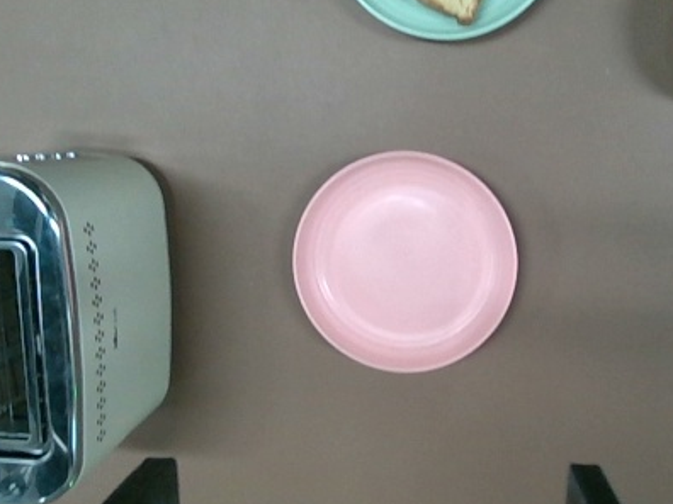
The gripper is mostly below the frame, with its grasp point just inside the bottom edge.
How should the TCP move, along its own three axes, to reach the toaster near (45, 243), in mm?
It's 236 millimeters to the left, 44 millimeters up and 276 millimeters forward in the gripper's frame.
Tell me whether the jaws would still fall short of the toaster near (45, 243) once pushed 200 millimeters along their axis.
yes
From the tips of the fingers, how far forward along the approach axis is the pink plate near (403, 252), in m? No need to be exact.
Around 0.44 meters to go.
